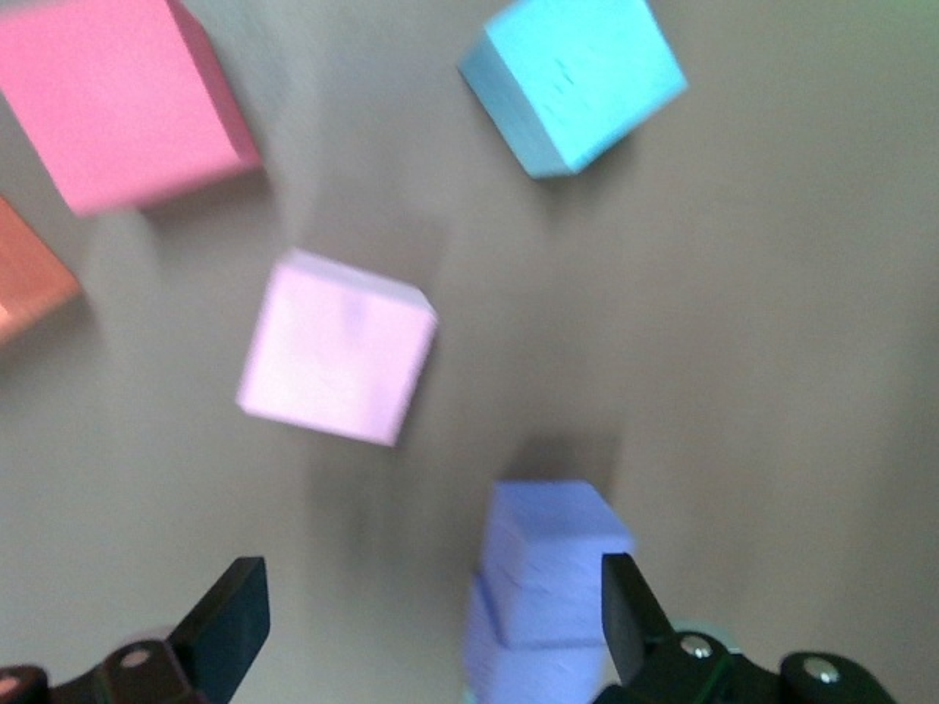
> how much do i slide the jaws over and up or down so they're lined up on the pink block seen at (344,333)
Left 1.5 inches; up 2.4 inches
> L/R offset to the light blue cube seen at (565,74) from the tips?
Right 1.8 inches
> Left of the end effector or right of it, where's the purple block seen at (552,528)?
Right
> Tell the distance of the fingers tips to the orange block seen at (37,282).
Approx. 7.7 inches
